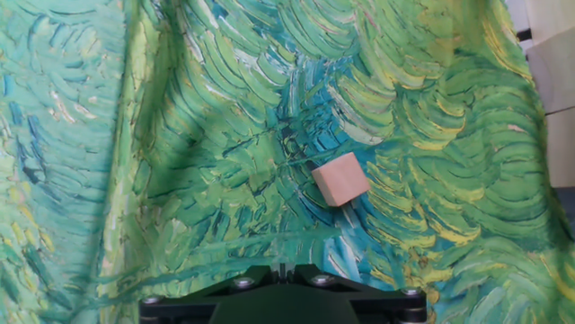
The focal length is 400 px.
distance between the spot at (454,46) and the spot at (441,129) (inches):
3
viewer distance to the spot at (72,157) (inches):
12
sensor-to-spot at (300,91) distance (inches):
13
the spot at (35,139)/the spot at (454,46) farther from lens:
spot at (454,46)
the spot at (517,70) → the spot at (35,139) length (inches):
15
